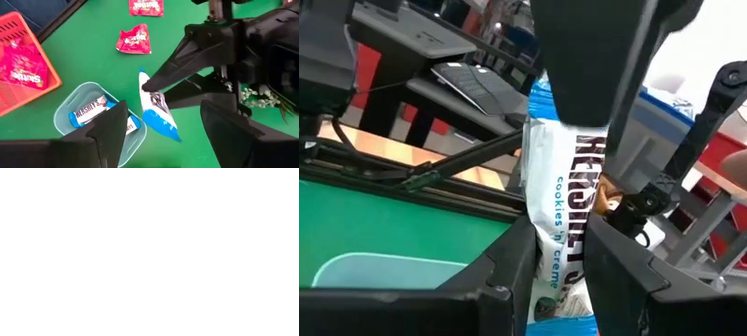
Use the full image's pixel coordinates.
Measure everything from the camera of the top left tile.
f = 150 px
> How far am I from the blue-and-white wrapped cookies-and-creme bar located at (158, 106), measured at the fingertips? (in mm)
5 millimetres
